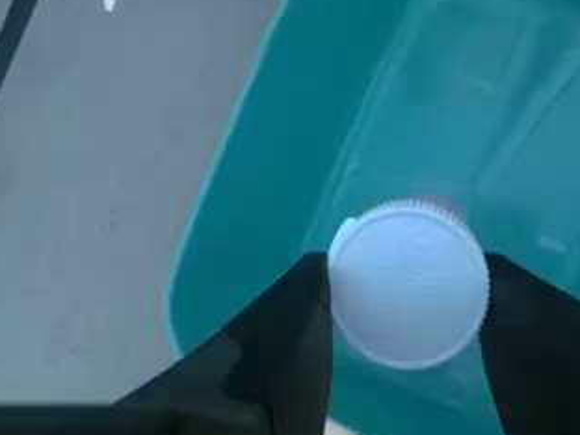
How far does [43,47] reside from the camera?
4.691 feet

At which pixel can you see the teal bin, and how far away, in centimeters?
(499, 118), 24.8 centimeters

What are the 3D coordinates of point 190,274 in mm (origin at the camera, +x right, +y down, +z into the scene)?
(-33, 19, 207)

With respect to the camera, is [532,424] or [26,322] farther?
[26,322]

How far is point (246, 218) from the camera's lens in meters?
0.22

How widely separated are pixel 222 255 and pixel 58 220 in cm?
126.2

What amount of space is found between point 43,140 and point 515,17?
4.400ft

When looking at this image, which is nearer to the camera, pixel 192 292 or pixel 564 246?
pixel 192 292

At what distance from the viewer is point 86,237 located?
1.36 meters

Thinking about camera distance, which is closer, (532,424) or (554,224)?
(532,424)

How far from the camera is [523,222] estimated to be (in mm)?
243

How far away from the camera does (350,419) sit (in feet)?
0.81

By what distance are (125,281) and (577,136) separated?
3.894ft

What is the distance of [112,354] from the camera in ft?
4.32

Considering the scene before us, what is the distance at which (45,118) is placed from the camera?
1.41 m

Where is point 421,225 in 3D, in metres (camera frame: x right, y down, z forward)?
(0.021, 0.001, 0.097)

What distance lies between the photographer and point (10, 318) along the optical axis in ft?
4.64

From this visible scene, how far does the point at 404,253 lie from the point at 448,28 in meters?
0.19
